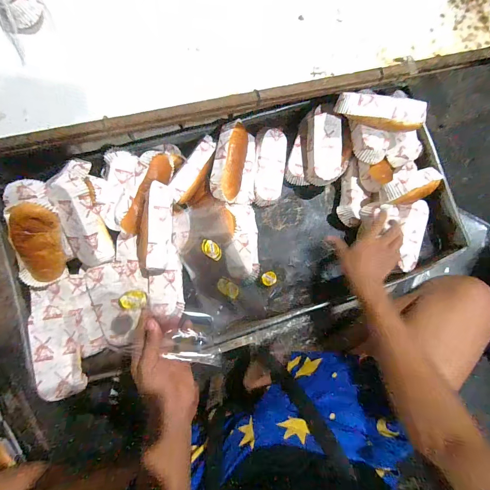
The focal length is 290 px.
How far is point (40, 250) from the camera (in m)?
0.44
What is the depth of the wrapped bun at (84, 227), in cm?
46.9
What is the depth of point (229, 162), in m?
0.50
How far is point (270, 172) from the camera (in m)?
0.56
